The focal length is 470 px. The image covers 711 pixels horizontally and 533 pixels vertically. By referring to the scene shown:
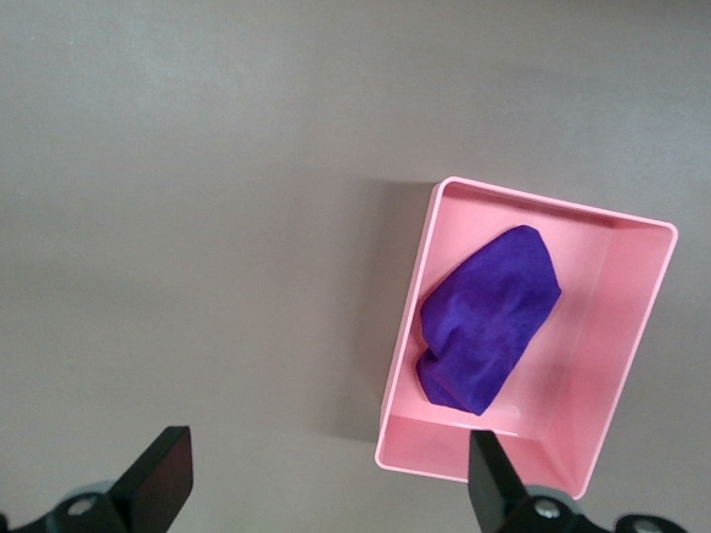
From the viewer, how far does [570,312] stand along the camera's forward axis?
1.882ft

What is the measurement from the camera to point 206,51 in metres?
0.515

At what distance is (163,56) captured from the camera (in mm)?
517

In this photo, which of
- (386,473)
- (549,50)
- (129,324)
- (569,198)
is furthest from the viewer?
(386,473)

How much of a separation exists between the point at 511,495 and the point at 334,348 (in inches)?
19.10

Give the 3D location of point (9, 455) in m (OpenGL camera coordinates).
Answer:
(-0.462, -0.253, -0.633)

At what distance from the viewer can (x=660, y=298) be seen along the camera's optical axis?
0.568 metres

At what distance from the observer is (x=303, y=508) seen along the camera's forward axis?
645 millimetres

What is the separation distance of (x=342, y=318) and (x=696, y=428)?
49.2 centimetres

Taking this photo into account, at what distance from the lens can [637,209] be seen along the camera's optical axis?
1.787 feet

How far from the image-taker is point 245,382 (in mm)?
603

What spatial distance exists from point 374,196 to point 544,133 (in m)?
0.206

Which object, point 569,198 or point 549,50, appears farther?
point 569,198

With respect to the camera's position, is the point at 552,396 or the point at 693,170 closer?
the point at 693,170

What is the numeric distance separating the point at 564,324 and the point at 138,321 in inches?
20.78

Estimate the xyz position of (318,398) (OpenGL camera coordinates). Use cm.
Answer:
(-4.8, -17.0, -60.7)

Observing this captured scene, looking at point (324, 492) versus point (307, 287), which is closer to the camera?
point (307, 287)

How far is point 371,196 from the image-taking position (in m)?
0.547

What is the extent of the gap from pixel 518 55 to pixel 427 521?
60.7 centimetres

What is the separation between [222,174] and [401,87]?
225mm

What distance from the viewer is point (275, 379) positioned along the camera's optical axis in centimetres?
60.1

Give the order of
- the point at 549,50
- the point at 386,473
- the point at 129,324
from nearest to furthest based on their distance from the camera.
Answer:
1. the point at 549,50
2. the point at 129,324
3. the point at 386,473

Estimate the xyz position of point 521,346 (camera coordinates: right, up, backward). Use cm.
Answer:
(20.4, -9.8, -57.3)
